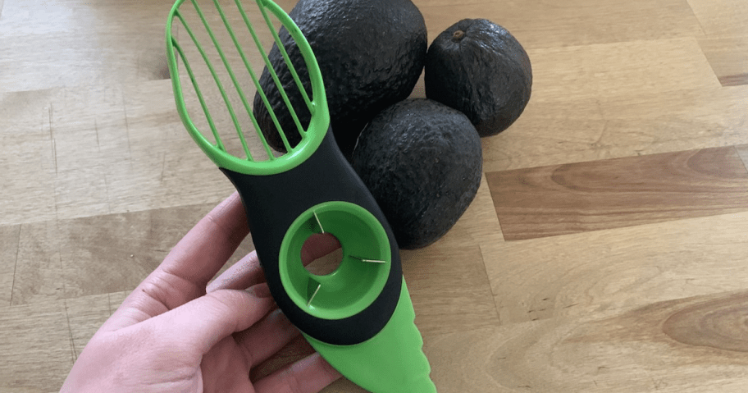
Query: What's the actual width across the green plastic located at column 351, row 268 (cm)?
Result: 4.8 centimeters
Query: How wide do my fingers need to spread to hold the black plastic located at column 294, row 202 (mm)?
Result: 54 millimeters
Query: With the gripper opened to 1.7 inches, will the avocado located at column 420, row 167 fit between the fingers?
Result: No
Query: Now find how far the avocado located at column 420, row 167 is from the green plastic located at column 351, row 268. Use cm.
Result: 5.6 centimeters
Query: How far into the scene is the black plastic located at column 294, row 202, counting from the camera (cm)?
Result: 38.7 centimeters
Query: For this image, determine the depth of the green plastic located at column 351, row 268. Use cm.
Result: 41.4 centimeters
